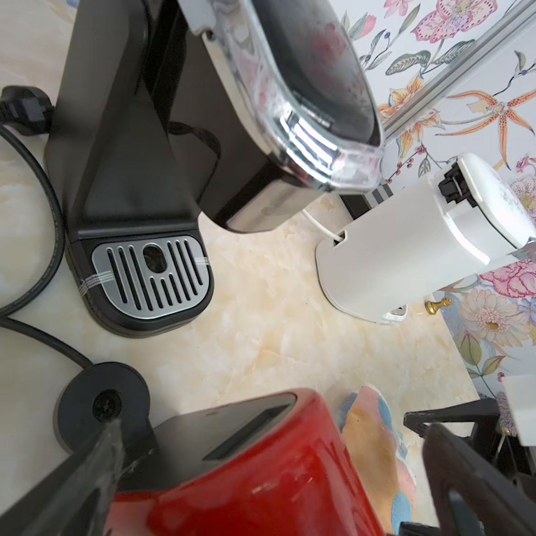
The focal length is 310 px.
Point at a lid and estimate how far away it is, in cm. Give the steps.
Position in the image: (500, 205)
Endpoints: (465, 153), (527, 243)
Apparent span = √((527 - 465)² + (243 - 153)²) = 109 px
Physical span ≈ 12.2 cm
Distance from the camera = focal length × physical span / apparent span = 310 × 12.2 / 109 = 34.7 cm
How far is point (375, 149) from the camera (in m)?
0.147
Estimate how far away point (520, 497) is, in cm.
6.7
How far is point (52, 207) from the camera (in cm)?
24.6
